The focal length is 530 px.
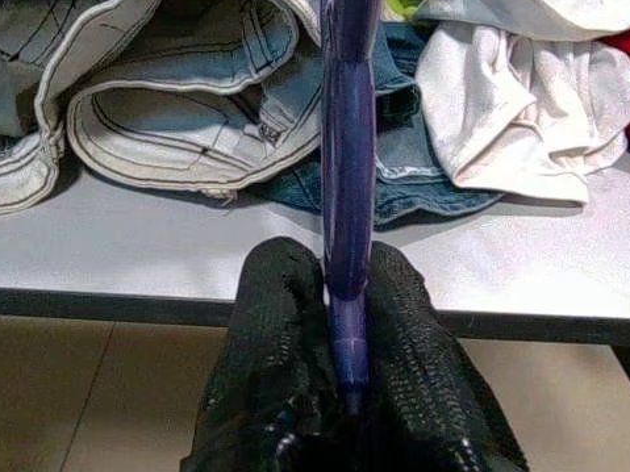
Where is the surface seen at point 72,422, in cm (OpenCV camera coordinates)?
(-43.0, 33.2, 93.4)

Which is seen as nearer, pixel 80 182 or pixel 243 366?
pixel 243 366

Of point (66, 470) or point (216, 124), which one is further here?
point (66, 470)

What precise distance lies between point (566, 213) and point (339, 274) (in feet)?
0.780

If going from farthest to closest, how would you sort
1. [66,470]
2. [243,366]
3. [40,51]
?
1. [66,470]
2. [40,51]
3. [243,366]

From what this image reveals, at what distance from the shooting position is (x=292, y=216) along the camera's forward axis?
256 mm

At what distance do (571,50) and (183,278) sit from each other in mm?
245

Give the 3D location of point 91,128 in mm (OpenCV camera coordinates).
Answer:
(-114, -55, 262)

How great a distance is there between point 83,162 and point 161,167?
0.141ft

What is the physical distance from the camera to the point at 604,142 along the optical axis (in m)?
0.305

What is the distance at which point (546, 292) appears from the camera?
0.240 meters

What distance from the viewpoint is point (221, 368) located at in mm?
67

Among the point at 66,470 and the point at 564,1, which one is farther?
the point at 66,470

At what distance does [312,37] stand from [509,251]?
0.439 feet

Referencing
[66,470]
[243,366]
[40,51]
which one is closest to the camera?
[243,366]

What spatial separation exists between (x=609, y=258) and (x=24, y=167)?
0.955 ft

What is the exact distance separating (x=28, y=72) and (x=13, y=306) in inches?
4.23

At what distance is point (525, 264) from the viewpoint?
0.820ft

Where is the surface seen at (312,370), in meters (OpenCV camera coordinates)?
(0.000, 0.016, 0.064)

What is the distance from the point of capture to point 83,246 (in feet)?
0.765

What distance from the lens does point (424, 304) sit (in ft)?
0.250

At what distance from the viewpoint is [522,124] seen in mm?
284

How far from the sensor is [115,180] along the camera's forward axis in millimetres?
266
